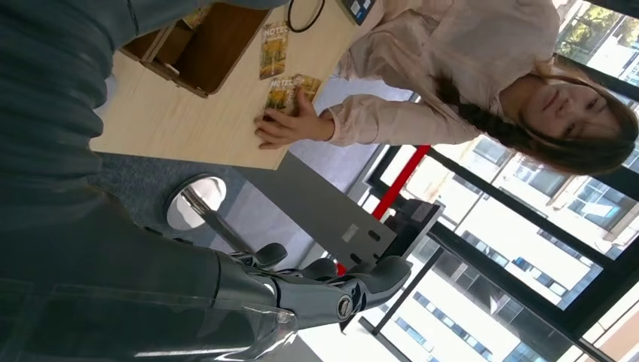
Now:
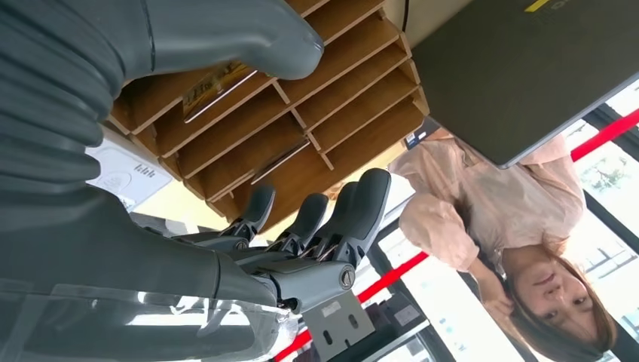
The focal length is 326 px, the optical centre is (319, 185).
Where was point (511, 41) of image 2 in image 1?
out of view
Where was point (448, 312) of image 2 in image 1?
[466, 216]
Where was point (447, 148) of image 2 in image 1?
[405, 22]
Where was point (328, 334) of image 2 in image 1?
[355, 256]
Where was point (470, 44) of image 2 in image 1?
out of view
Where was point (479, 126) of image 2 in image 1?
out of view
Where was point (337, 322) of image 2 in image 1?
[359, 242]
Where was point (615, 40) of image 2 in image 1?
out of view
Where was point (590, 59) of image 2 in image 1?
out of view
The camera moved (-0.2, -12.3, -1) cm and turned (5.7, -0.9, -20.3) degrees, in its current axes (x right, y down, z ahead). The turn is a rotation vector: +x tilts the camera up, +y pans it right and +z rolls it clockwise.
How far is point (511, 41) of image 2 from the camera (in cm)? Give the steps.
Match in image 1: out of view, so can't triangulate
Depth by eye ≈ 29.6 cm
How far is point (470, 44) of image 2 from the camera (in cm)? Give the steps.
Match in image 1: out of view, so can't triangulate
Depth by eye ≈ 33.6 cm
